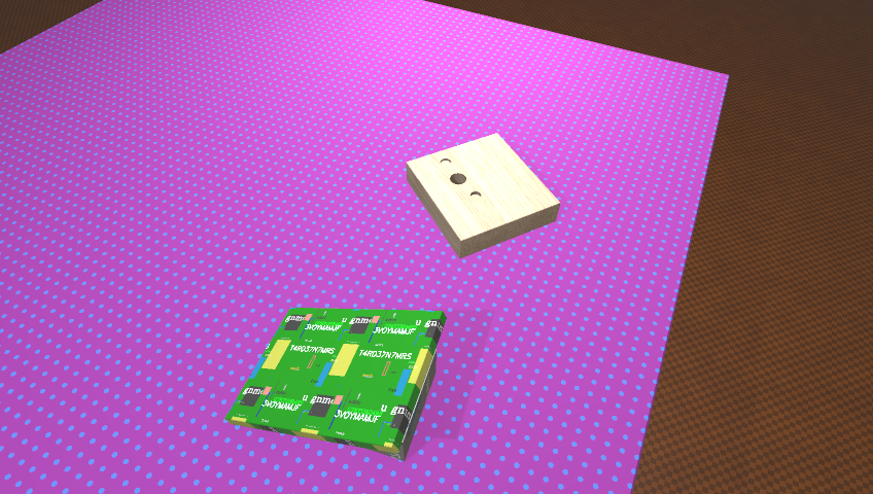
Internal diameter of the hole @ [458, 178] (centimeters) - 1.9 cm
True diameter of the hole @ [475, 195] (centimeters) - 1.2 cm
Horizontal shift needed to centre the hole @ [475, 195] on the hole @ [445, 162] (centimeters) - 6.5 cm
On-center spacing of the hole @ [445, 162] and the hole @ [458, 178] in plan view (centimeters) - 3.2 cm
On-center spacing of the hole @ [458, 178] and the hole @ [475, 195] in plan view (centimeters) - 3.3 cm
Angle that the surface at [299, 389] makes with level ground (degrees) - 24 deg
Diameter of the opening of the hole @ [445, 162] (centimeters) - 1.3 cm
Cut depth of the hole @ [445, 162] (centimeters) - 0.3 cm
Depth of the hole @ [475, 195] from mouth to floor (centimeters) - 0.5 cm
